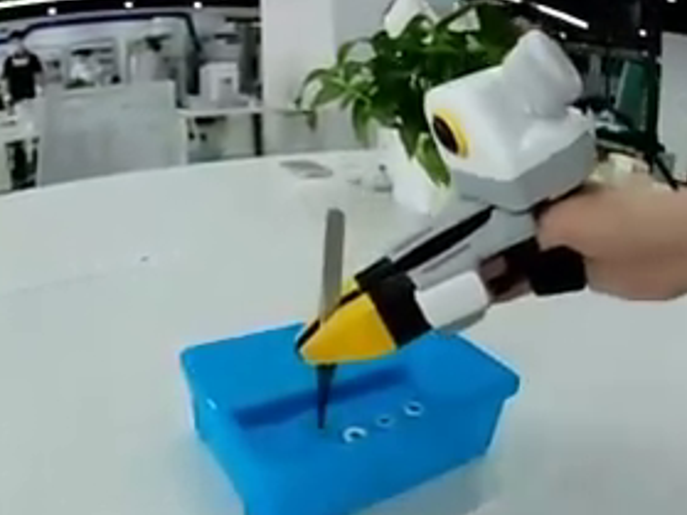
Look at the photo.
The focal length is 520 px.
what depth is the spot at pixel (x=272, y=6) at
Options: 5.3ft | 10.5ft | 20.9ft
10.5ft
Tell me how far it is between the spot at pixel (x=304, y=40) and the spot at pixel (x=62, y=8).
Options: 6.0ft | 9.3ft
9.3ft
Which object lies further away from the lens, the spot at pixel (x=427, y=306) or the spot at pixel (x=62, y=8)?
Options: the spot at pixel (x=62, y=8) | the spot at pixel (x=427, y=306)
the spot at pixel (x=62, y=8)
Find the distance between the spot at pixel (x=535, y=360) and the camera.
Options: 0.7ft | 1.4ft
1.4ft
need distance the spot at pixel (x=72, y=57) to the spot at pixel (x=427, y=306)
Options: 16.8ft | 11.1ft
16.8ft
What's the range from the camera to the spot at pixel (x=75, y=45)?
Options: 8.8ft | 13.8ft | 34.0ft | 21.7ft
13.8ft
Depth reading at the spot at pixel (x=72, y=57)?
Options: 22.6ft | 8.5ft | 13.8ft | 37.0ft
13.8ft
